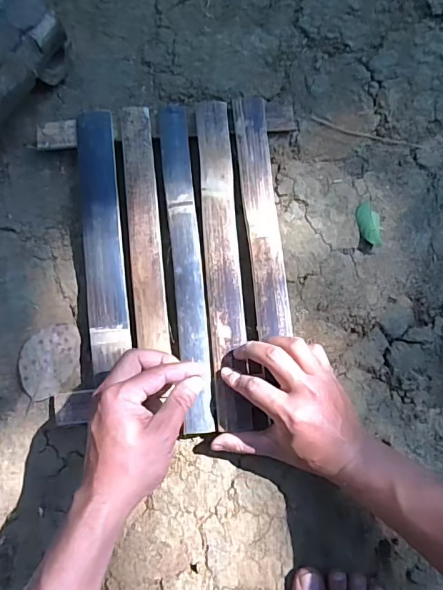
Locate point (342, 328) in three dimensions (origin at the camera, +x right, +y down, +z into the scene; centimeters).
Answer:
(13.2, 3.6, 48.6)

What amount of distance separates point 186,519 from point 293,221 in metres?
0.330

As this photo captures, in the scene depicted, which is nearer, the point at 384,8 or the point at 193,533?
the point at 193,533

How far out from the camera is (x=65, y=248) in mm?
495

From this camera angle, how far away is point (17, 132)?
0.519 meters

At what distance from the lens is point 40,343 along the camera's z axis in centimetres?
47.5

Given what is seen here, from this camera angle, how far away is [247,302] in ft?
1.515

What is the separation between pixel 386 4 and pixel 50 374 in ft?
1.925

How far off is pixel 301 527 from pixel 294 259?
278mm

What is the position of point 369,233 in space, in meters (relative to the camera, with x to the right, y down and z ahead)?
(0.163, -0.067, 0.490)

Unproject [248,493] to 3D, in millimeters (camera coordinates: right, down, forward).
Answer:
(27, 200, 448)

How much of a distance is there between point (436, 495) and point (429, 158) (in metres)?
0.361

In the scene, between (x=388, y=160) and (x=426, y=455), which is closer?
(x=426, y=455)

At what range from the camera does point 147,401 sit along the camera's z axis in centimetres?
36.0

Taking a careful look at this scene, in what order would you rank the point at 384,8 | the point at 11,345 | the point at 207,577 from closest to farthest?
the point at 207,577 < the point at 11,345 < the point at 384,8

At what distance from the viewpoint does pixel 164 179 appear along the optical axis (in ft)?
1.584

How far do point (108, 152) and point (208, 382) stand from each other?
27.1cm

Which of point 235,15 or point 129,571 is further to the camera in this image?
point 235,15

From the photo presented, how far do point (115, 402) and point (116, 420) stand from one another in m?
0.013

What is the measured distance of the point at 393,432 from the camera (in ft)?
1.534

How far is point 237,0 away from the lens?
21.90 inches

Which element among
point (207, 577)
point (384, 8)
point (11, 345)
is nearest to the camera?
point (207, 577)

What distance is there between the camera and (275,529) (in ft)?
1.453
